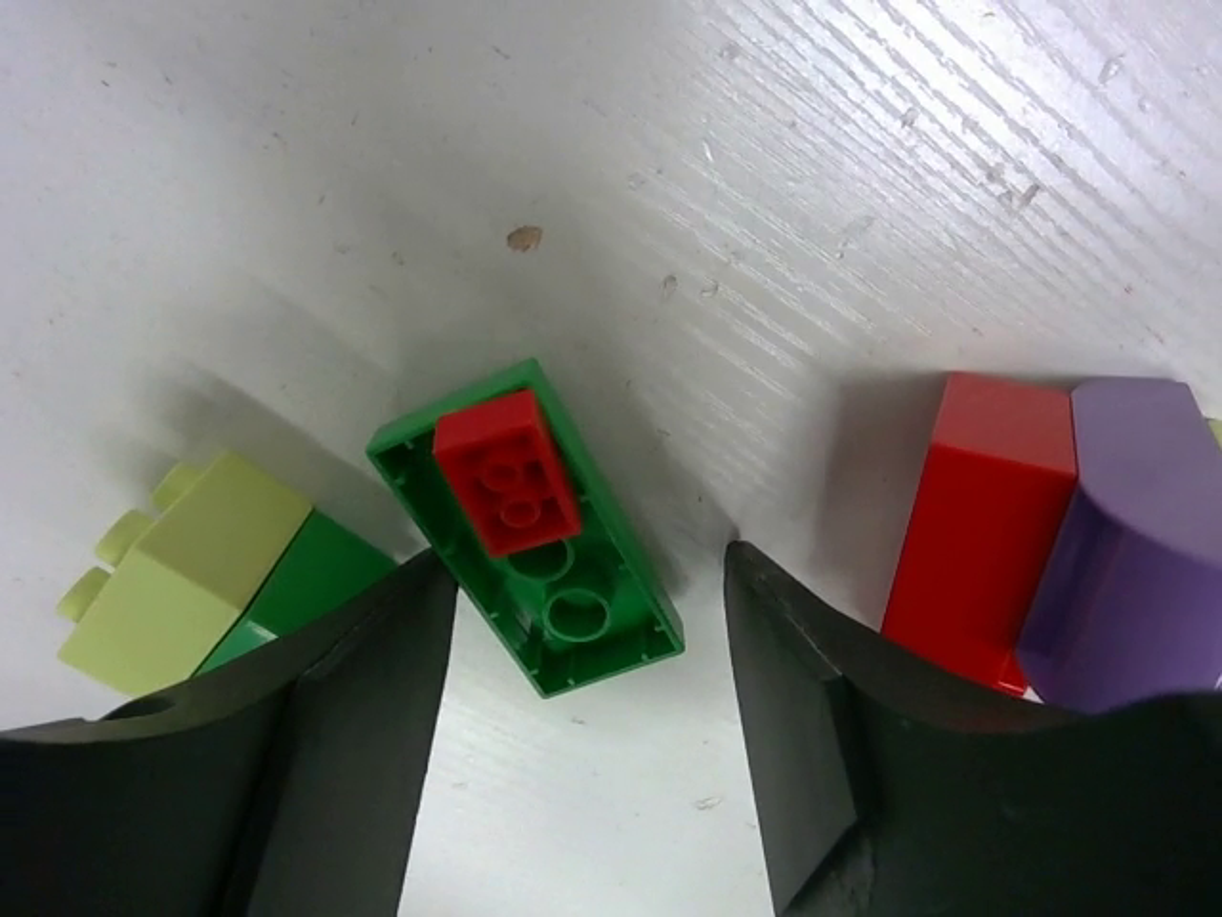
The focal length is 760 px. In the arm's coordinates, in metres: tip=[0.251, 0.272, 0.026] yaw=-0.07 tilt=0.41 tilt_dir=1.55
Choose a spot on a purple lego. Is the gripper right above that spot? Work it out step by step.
Purple lego: at (1121, 629)
Going straight down, the gripper lands at: (588, 561)
Offset right in the image ≈ 0.072 m
Offset up in the image ≈ 0.020 m (measured parallel to the ground, though from here the point appears below the landing spot)
Image right, in the arm's axes = (cos(yaw), sin(yaw)) = (cos(-0.07), sin(-0.07)) = (0.998, -0.070)
Image up, in the arm's axes = (-sin(yaw), cos(yaw)) = (0.070, 0.998)
Move = offset right * image right + offset up * image up = 0.072 * (0.998, -0.070) + 0.020 * (0.070, 0.998) = (0.073, 0.015) m
Target = tip + move = (0.251, 0.272) + (0.073, 0.015) = (0.324, 0.287) m
Length of the move = sqrt(0.073^2 + 0.015^2) = 0.075 m
Lined up (within 0.02 m)? 0.075 >= 0.02, so no
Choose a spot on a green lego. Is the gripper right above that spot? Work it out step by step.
Green lego: at (579, 610)
Going straight down, the gripper lands at: (588, 561)
Offset right in the image ≈ -0.001 m
Offset up in the image ≈ -0.009 m
Image right, in the arm's axes = (cos(yaw), sin(yaw)) = (cos(-0.07), sin(-0.07)) = (0.998, -0.070)
Image up, in the arm's axes = (-sin(yaw), cos(yaw)) = (0.070, 0.998)
Move = offset right * image right + offset up * image up = -0.001 * (0.998, -0.070) + (-0.009) * (0.070, 0.998) = (-0.002, -0.009) m
Target = tip + move = (0.251, 0.272) + (-0.002, -0.009) = (0.249, 0.263) m
Length of the move = sqrt((-0.002)^2 + (-0.009)^2) = 0.009 m
Lined up (within 0.02 m)? 0.009 < 0.02, so yes
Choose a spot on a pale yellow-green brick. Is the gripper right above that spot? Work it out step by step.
Pale yellow-green brick: at (193, 564)
Going straight down, the gripper lands at: (588, 561)
Offset right in the image ≈ -0.063 m
Offset up in the image ≈ 0.015 m
Image right, in the arm's axes = (cos(yaw), sin(yaw)) = (cos(-0.07), sin(-0.07)) = (0.998, -0.070)
Image up, in the arm's axes = (-sin(yaw), cos(yaw)) = (0.070, 0.998)
Move = offset right * image right + offset up * image up = -0.063 * (0.998, -0.070) + 0.015 * (0.070, 0.998) = (-0.062, 0.019) m
Target = tip + move = (0.251, 0.272) + (-0.062, 0.019) = (0.189, 0.291) m
Length of the move = sqrt((-0.062)^2 + 0.019^2) = 0.065 m
Lined up (within 0.02 m)? 0.065 >= 0.02, so no
